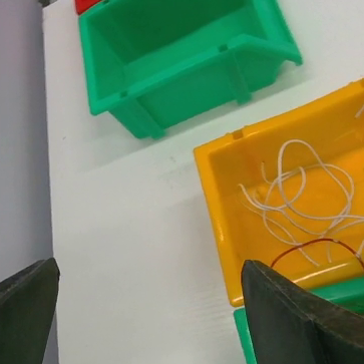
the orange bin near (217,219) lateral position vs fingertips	4.2 centimetres to the right
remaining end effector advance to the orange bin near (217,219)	8.8 centimetres
